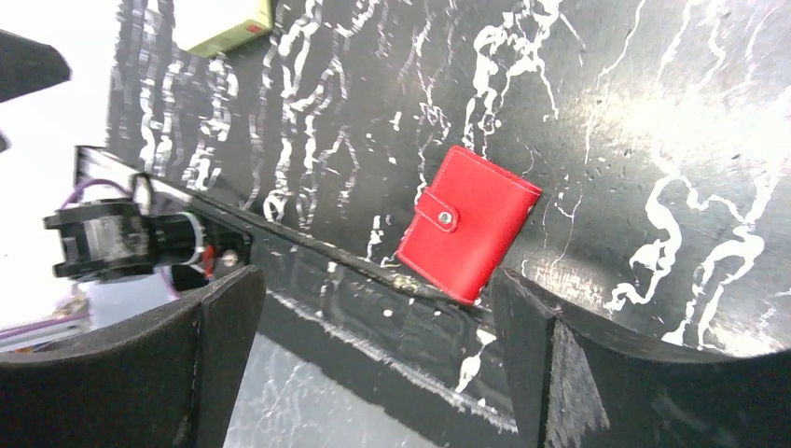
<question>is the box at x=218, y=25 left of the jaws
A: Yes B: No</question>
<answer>A: Yes</answer>
